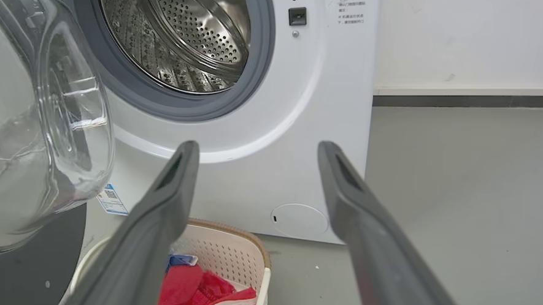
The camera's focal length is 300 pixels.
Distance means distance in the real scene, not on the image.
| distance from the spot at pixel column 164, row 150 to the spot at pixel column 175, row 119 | 7.7 centimetres. |
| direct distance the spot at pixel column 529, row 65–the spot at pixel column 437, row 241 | 64.5 centimetres. |
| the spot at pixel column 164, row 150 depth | 57.5 centimetres. |
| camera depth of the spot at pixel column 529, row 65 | 89.9 centimetres. |
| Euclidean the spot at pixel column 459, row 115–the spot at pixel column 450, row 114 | 2.8 centimetres. |
